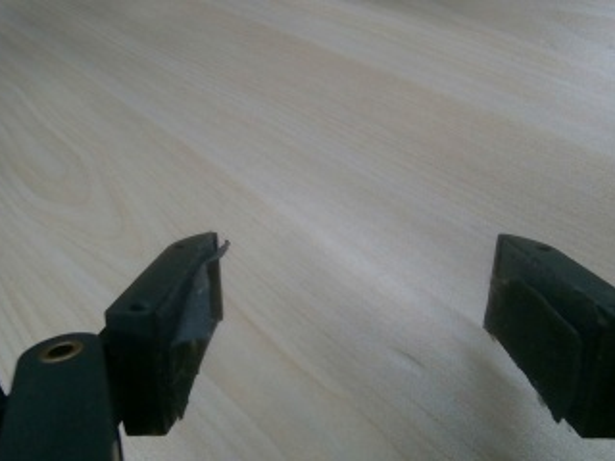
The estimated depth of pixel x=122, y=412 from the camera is 67 mm.
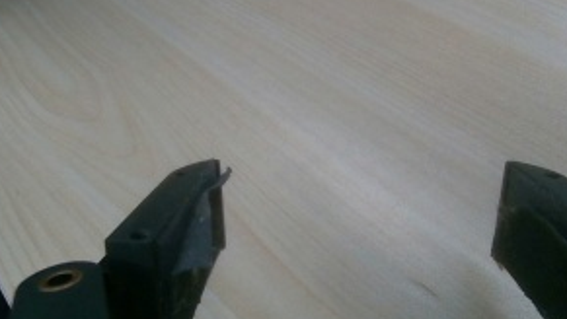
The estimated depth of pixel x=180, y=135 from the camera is 177 mm.
